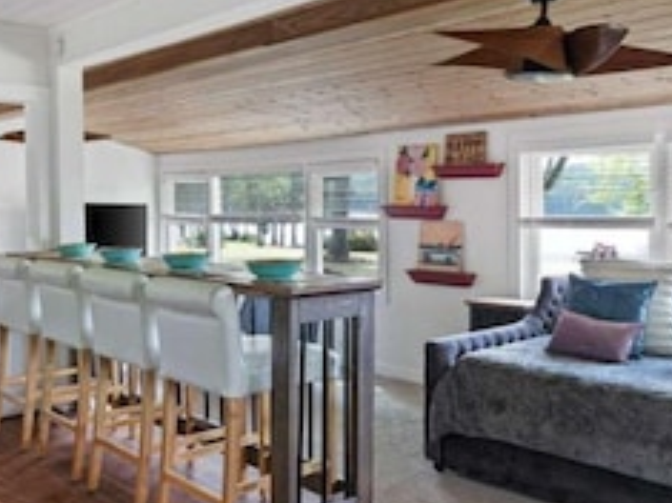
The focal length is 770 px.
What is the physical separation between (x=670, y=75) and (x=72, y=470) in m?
3.79

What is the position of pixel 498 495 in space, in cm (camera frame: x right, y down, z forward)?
(81, 124, 414)

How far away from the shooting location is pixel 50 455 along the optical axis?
3.83m

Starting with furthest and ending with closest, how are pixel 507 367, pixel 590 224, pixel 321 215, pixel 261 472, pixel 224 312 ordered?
pixel 321 215 > pixel 590 224 > pixel 507 367 > pixel 261 472 > pixel 224 312

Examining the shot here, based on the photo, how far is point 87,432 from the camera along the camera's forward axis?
358 cm

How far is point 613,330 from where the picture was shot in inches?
173

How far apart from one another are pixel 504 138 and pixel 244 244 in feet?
10.6

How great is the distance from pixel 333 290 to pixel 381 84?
278 centimetres

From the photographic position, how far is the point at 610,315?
180 inches

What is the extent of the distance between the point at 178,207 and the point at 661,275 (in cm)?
567

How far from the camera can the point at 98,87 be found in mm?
5489

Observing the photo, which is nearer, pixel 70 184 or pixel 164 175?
pixel 70 184

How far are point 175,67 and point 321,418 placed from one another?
2747 millimetres

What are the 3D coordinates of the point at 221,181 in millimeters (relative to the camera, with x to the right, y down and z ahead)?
(-1282, -785, 8350)

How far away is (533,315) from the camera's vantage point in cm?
513

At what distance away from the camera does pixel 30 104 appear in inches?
171

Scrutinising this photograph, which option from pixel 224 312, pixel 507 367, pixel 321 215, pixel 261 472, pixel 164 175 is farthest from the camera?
pixel 164 175

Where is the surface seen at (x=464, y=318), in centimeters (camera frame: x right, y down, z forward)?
(99, 51, 627)

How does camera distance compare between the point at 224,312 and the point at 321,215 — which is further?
the point at 321,215

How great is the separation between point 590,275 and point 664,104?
119cm

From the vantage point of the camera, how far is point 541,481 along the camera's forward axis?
407 centimetres

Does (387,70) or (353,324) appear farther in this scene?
(387,70)

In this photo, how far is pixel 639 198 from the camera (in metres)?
5.37
